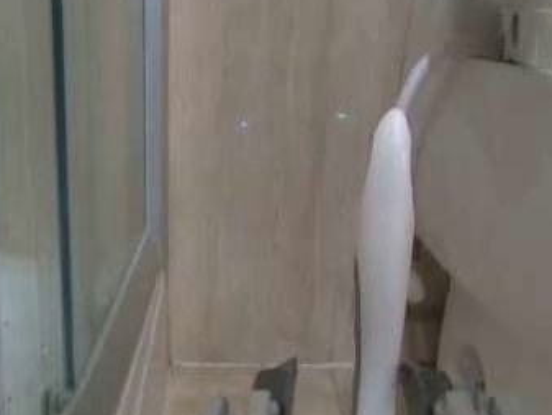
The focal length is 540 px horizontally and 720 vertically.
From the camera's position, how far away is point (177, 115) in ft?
2.683

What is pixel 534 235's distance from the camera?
16.83 inches

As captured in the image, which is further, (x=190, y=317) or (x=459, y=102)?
(x=190, y=317)

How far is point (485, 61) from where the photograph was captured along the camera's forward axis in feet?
1.777

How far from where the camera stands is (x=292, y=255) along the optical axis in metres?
0.861

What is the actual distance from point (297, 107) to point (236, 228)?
0.553ft

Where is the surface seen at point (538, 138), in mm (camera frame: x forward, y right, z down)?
(437, 227, -45)

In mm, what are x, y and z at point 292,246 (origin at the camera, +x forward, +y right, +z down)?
(859, 28, 48)

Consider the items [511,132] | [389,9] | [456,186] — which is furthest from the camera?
[389,9]

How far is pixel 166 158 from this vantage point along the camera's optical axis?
0.821 m

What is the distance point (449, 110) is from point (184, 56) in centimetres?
40.7

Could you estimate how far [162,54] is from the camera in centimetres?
79.2

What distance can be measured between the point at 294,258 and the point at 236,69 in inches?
9.44

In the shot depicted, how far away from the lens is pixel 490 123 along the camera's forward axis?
0.509m

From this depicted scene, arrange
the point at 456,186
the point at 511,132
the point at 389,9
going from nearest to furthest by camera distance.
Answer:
the point at 511,132 < the point at 456,186 < the point at 389,9

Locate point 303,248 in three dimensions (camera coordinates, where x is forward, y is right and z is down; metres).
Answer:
(0.861, 0.047, 0.050)

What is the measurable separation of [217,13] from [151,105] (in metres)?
0.139

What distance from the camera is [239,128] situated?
0.812 m

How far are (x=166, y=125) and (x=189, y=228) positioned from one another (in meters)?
0.121

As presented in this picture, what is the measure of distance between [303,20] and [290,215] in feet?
0.744

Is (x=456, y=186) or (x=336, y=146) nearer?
(x=456, y=186)

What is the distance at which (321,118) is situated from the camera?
83.0cm

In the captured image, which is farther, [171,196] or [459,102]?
[171,196]
